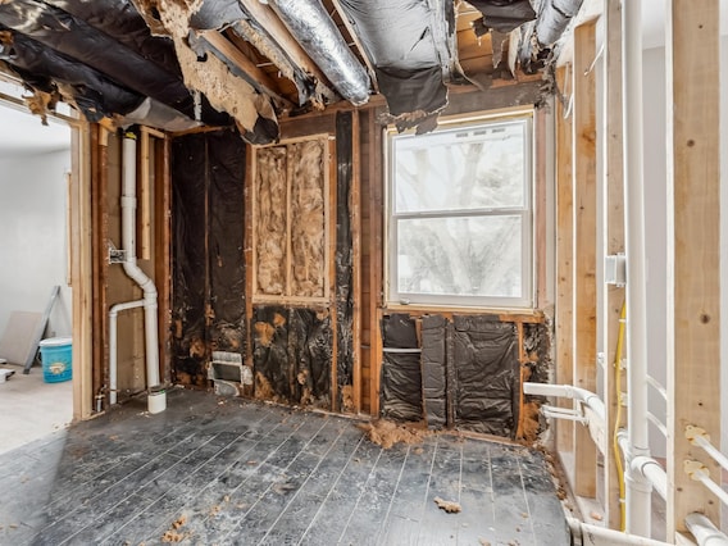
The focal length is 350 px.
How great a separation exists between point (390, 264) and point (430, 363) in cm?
81

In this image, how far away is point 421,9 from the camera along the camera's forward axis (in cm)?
163

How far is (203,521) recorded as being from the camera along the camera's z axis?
167cm

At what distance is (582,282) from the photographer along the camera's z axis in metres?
1.85

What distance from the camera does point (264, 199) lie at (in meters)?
3.15

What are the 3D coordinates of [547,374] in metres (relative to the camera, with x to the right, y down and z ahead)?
(1.25, 0.70, 2.47)

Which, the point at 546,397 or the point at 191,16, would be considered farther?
the point at 546,397

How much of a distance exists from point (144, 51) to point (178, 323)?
2364 mm

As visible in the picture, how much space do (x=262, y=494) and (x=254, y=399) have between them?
1355 mm

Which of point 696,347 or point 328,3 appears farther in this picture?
point 328,3

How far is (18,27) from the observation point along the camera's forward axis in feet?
5.55

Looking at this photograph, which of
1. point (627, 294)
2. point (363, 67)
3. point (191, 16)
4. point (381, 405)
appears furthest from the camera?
point (381, 405)

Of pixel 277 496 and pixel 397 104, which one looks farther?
pixel 397 104

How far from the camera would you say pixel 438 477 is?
6.85 feet

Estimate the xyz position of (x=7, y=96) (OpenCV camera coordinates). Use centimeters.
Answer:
(-239, -118, 226)

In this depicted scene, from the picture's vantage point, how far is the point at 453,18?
1785 mm

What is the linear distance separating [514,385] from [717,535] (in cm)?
159

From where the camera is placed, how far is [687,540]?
102 cm

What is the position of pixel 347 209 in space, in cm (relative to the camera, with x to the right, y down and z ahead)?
(-14, -52, 288)

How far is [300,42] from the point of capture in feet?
6.17

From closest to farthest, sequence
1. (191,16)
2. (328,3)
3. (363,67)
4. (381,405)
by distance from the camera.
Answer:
1. (191,16)
2. (328,3)
3. (363,67)
4. (381,405)

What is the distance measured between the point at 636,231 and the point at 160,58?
255 centimetres

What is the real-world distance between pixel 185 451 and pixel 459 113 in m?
3.02
